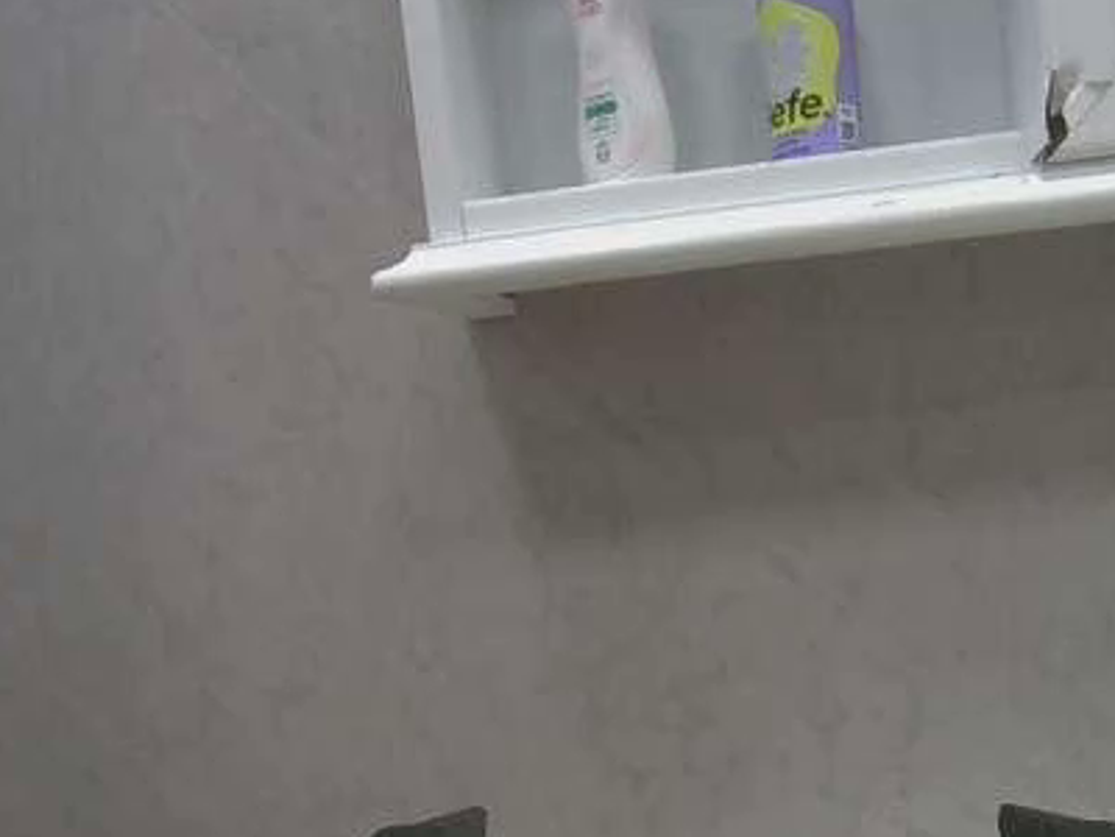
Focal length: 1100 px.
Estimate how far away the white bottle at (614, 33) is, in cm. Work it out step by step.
True span: about 3.5 cm
Endpoints: (577, 37), (652, 30)
Apparent span = sqrt((652 - 577)^2 + (37 - 30)^2) = 75 px
Distance = focal length * true span / apparent span = 1100 * 3.5 / 75 = 51.3 cm
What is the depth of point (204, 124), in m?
0.612
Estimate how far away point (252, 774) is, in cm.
66.9
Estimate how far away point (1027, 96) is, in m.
0.494
